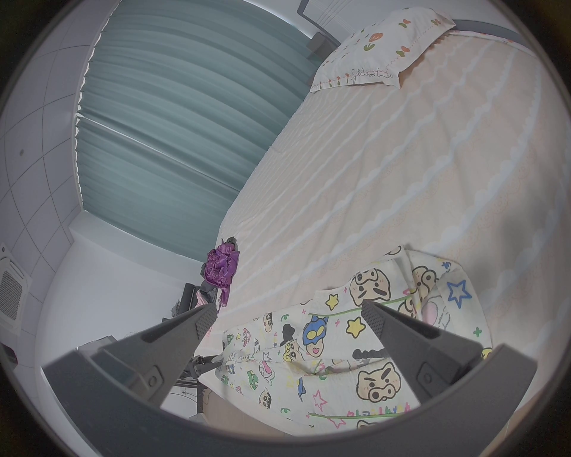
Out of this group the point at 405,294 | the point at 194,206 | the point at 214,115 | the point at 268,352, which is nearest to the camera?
the point at 405,294

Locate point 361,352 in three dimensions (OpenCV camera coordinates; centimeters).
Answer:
(7.9, 12.7, 12.2)

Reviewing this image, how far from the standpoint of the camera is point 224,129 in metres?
1.223

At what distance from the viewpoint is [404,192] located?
17.3 cm

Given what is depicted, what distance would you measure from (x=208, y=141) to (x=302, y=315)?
1.628 m

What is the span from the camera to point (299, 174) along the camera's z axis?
1.529 ft

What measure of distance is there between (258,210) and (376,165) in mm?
517

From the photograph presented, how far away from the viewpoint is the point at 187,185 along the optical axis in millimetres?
1542

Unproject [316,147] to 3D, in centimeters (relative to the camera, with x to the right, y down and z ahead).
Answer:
(9.8, -25.0, 43.7)

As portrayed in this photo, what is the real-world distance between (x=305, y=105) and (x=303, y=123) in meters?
0.293

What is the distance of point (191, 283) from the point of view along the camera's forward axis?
7.363 ft

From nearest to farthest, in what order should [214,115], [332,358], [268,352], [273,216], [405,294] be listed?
[405,294]
[332,358]
[268,352]
[273,216]
[214,115]

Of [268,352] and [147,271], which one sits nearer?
[268,352]

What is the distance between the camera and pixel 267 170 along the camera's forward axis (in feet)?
2.774

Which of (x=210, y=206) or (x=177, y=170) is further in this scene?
(x=210, y=206)

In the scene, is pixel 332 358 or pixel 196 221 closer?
pixel 332 358

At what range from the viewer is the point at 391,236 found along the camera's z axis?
17.4 cm

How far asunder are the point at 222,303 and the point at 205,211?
60.78 inches

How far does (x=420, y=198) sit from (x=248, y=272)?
1.614 ft

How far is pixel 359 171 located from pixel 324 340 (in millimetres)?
277

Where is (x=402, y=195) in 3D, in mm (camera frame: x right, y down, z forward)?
(159, -45, 176)

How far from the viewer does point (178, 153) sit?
50.81 inches

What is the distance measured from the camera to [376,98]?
26.9cm
